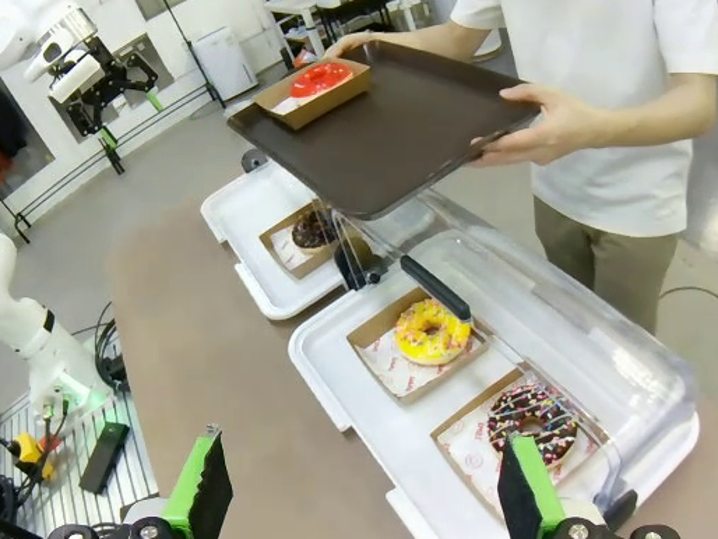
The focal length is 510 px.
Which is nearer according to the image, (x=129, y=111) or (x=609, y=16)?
(x=609, y=16)

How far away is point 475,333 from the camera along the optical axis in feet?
1.953

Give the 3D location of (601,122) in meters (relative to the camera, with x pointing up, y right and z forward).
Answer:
(0.154, 0.247, 0.465)

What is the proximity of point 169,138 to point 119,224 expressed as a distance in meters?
1.044

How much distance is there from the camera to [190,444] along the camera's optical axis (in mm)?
624

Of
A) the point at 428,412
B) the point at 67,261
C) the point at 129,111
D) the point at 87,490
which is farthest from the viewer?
the point at 129,111

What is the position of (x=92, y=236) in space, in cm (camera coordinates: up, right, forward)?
(24.2, -176.4, 305.8)

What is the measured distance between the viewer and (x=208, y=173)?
3.051 meters

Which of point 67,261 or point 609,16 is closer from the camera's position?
point 609,16

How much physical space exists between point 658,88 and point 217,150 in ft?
10.122

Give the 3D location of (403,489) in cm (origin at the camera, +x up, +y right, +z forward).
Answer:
(-22.8, 4.7, 49.2)

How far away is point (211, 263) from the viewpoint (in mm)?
902

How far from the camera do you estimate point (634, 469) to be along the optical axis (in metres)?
0.413

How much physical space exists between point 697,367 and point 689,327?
154 millimetres

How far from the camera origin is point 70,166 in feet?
12.055

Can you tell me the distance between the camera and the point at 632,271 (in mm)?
763

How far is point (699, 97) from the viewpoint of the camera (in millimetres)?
461

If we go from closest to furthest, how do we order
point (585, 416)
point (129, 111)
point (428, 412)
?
point (585, 416) < point (428, 412) < point (129, 111)

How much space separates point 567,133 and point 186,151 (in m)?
3.382

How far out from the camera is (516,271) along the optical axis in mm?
632

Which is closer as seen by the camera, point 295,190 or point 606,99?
point 606,99

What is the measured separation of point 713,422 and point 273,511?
500 millimetres

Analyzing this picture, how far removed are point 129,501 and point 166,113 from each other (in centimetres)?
378.7
